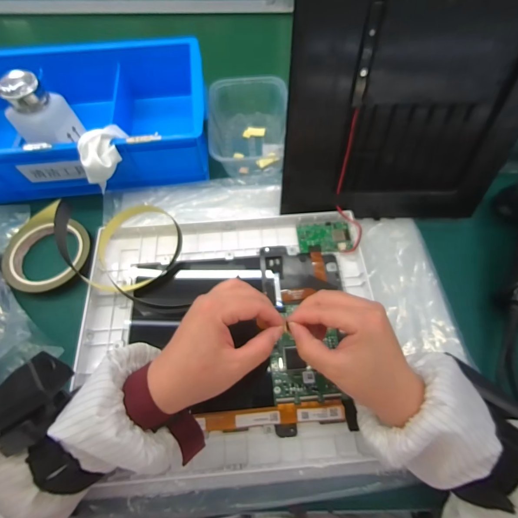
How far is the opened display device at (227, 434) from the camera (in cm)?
31.4
